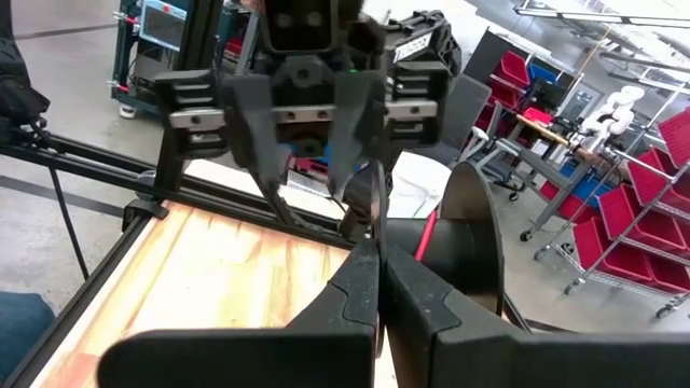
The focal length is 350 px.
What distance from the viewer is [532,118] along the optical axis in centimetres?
389.9

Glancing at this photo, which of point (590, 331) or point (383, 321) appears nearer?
point (383, 321)

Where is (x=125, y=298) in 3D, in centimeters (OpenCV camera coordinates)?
(-27.6, 12.7, 43.1)

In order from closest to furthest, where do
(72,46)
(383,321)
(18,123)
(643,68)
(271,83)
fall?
(383,321) → (271,83) → (18,123) → (72,46) → (643,68)

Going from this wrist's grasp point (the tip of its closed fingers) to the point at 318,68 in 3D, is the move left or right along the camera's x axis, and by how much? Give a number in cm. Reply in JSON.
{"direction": "left", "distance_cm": 2.8}

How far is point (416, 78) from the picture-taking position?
0.224 meters

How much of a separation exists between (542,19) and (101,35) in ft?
16.816

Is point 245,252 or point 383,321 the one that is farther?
point 245,252

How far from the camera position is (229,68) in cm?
242.6

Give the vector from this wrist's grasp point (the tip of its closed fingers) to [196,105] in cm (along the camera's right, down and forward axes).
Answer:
(-10.6, -7.6, 11.2)

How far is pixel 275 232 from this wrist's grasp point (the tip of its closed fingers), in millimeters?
579

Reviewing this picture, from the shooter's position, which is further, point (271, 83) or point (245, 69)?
point (245, 69)

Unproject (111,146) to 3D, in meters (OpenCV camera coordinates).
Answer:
(-1.311, -0.277, 1.927)

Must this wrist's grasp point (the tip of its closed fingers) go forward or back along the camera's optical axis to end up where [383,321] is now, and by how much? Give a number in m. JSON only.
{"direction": "back", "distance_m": 0.017}

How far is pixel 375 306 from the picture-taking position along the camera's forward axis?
67 mm

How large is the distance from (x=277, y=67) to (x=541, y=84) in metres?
4.767

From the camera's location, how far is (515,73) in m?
4.281

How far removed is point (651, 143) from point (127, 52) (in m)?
3.876

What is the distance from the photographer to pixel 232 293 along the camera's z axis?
0.503m

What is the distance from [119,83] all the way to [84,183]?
0.875m

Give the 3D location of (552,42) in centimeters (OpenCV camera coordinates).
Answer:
(271.6, -202.3, 456.2)

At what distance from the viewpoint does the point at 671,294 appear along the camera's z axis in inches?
113.85

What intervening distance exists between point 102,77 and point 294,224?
2.754 m

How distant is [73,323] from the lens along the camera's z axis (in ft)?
1.253

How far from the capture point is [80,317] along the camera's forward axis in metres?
0.390

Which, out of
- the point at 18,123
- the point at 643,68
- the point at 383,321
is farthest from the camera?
the point at 643,68

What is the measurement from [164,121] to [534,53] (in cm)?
528.4
